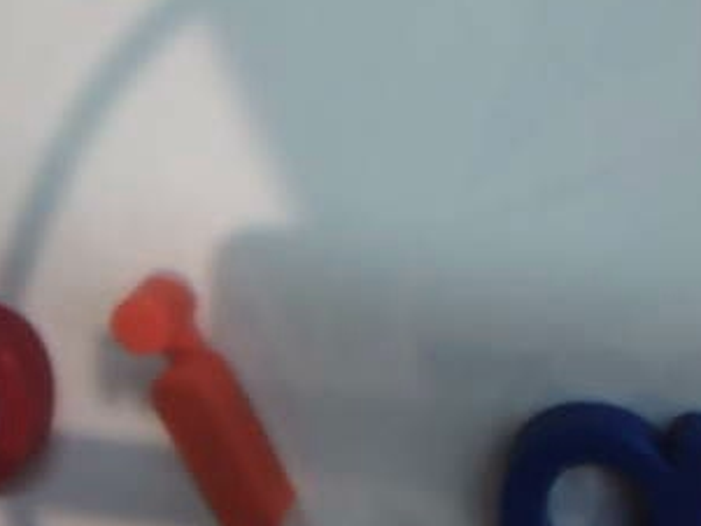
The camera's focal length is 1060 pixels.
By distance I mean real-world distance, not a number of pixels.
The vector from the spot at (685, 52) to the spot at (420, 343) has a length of 4.1 cm.
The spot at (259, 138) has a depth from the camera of 11.1 cm.
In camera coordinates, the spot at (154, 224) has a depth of 11.8 cm.
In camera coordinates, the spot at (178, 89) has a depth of 11.2 cm.
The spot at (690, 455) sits 10.5 cm from the camera.
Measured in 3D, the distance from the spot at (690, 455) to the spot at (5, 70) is 8.2 cm.
